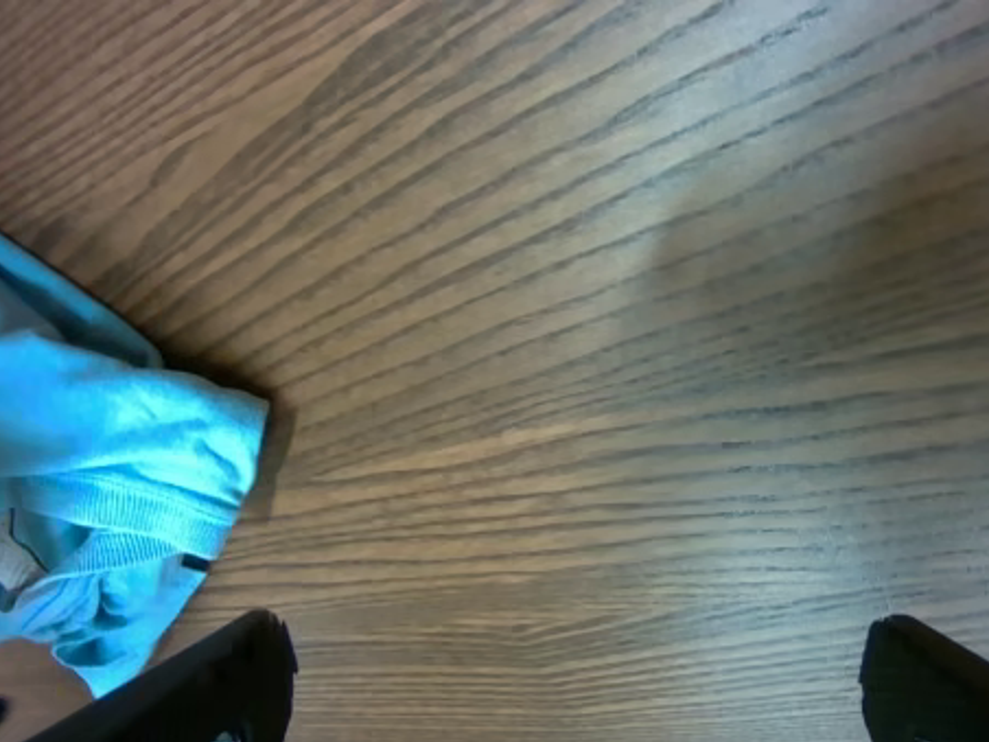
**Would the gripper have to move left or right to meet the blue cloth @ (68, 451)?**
left

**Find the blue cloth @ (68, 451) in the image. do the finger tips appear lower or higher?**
lower

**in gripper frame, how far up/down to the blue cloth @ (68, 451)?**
down 5.0 centimetres

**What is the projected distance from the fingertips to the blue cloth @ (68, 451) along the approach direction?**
~14.1 centimetres

